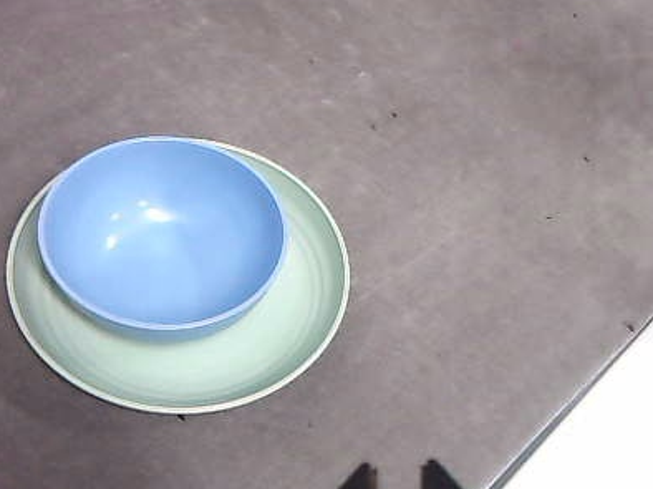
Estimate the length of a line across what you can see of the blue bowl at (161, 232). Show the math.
Actual size ≈ 13.4 cm
Opposite edges: (55, 183), (266, 288)
Size in the image = sqrt((266 - 55)^2 + (288 - 183)^2) = 236 px
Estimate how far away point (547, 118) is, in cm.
65.0
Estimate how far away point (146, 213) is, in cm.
48.8
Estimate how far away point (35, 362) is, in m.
0.439
